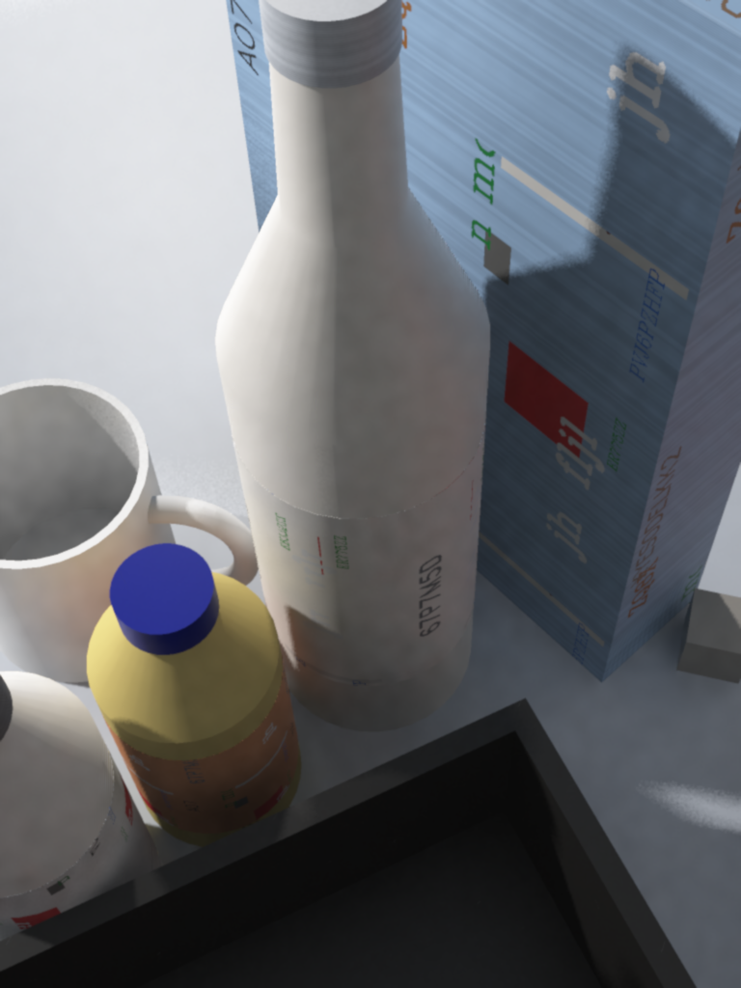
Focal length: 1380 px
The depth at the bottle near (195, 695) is 41 cm.
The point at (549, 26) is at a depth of 32 cm.
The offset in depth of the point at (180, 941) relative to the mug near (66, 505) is -12 cm.
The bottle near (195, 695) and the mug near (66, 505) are 18 cm apart.
